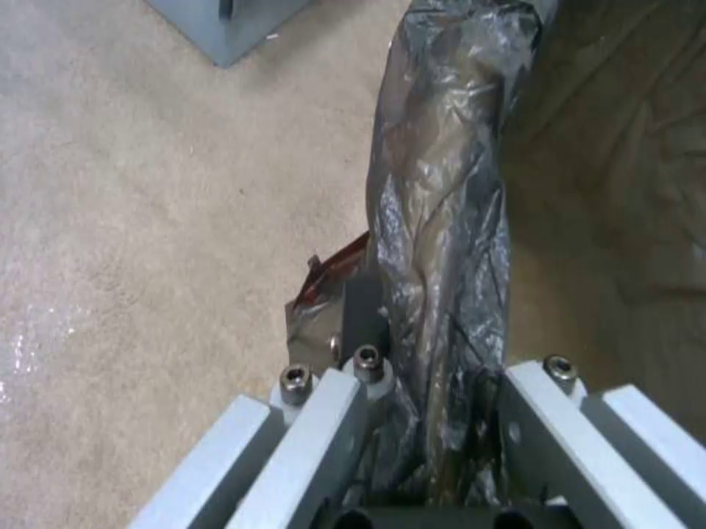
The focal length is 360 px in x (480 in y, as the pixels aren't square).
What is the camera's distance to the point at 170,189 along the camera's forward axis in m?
0.431

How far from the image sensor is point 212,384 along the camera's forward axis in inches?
14.53

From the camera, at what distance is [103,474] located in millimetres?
310

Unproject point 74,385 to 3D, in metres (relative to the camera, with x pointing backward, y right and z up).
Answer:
(-0.325, -0.252, -0.078)

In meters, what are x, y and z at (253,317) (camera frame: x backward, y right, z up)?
(-0.411, -0.113, -0.040)

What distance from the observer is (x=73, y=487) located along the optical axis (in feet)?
0.984

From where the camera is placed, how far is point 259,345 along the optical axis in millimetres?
403

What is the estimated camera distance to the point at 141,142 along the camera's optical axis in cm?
44.2

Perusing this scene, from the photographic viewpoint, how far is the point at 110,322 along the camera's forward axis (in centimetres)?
35.5

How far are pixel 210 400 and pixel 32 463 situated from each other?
0.140 m

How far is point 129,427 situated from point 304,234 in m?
0.252

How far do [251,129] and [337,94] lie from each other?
16.7cm

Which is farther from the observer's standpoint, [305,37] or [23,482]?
[305,37]

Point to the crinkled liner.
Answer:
(442,242)

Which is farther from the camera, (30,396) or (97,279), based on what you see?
(97,279)

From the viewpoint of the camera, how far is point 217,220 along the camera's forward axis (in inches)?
17.29

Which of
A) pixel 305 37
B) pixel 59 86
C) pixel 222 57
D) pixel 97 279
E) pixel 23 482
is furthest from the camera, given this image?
pixel 305 37

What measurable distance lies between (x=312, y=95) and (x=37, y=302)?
1.352 ft
